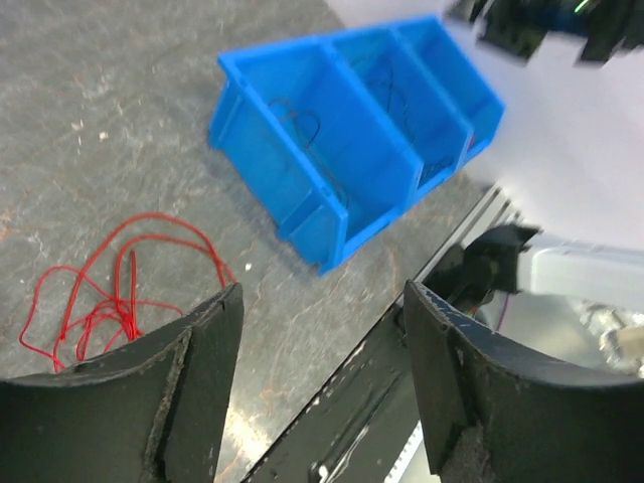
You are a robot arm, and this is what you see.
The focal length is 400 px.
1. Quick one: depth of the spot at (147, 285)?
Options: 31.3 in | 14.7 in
14.7 in
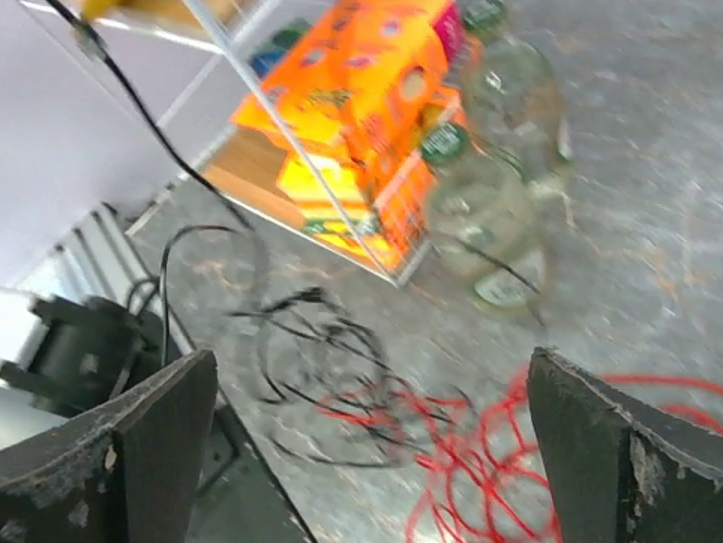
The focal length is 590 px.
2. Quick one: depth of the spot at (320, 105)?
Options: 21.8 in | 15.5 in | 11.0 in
15.5 in
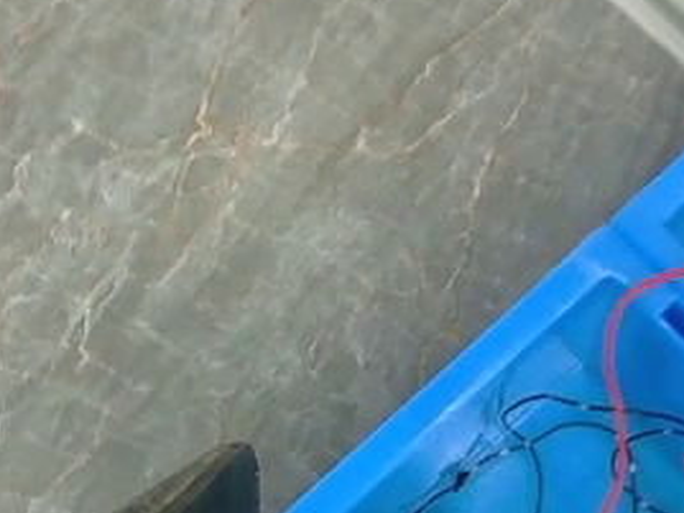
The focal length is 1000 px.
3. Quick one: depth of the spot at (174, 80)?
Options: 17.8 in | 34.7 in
17.8 in
